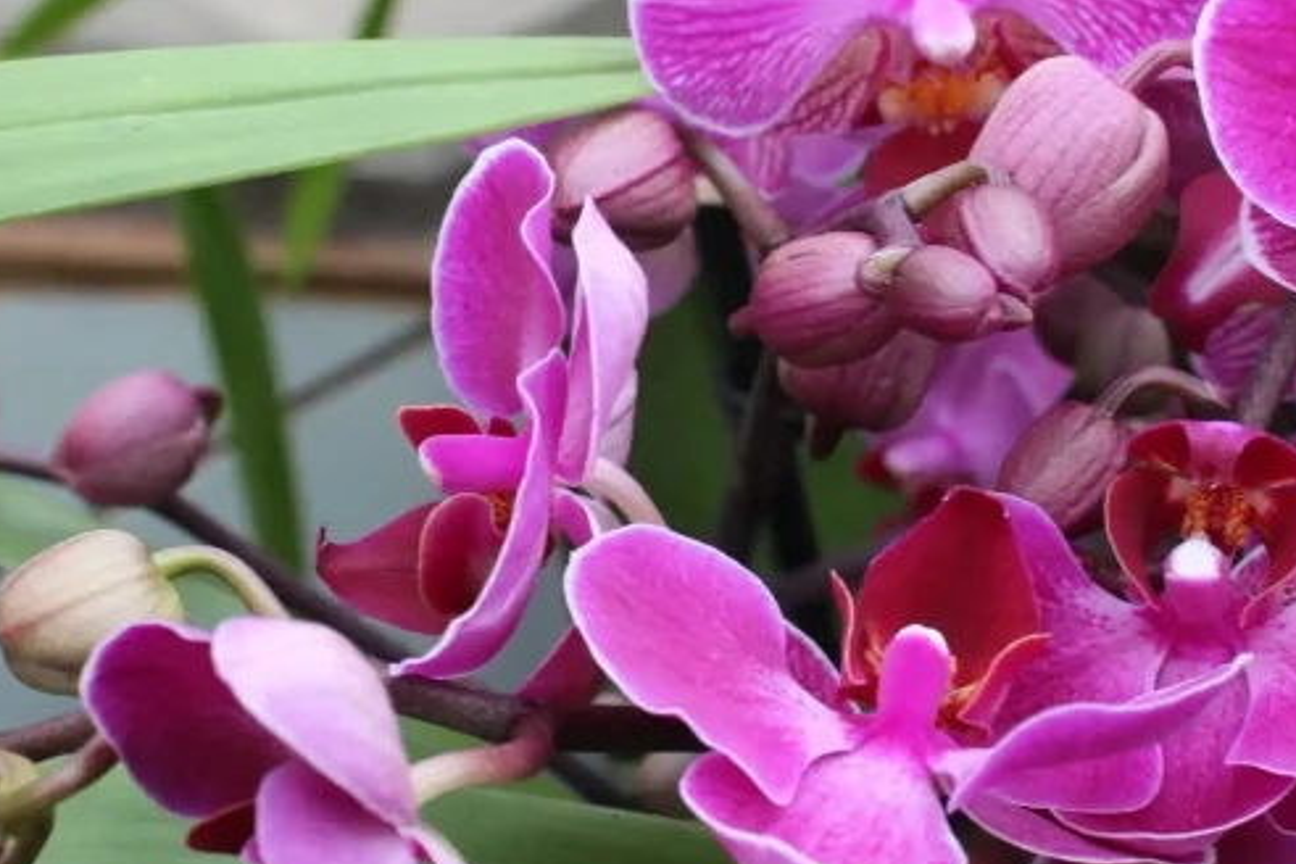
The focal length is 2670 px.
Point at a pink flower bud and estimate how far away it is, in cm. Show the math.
Pixel: (1078, 154)
Endpoints: (1026, 69), (1128, 241)
Span in the image = sqrt((1128 - 1026)^2 + (241 - 69)^2) = 200 px
Actual span ≈ 2.2 cm
Distance from the camera = focal length * actual span / span in the image = 2670 * 2.2 / 200 = 29.4 cm
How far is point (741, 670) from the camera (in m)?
0.274
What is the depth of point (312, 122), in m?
0.317
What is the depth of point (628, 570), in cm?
26.6
